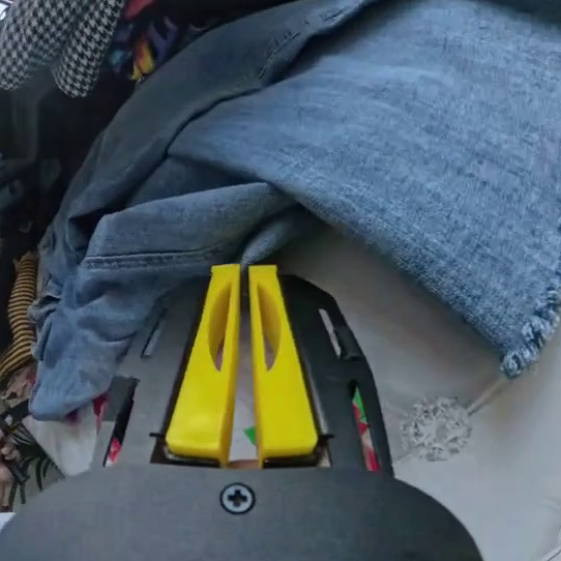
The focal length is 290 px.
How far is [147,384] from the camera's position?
6.8 centimetres

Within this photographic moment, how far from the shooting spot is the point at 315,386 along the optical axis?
0.074m

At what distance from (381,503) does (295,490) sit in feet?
0.058

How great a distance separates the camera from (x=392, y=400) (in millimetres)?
156

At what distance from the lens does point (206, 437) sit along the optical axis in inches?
2.34

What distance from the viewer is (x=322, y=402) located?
7.1cm

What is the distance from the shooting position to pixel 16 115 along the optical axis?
15.76 inches

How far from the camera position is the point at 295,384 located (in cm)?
7.4

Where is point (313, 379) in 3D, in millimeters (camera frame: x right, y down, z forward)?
(9, 26, 76)

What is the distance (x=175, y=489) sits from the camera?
0.044 metres

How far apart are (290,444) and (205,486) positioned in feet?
0.073

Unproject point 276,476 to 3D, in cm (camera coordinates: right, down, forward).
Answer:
(0.1, 3.7, 4.9)

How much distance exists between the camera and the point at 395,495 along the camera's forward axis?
0.158 ft

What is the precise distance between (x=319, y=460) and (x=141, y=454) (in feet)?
0.136

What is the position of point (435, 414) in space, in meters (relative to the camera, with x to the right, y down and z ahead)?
(0.087, 0.072, 0.142)
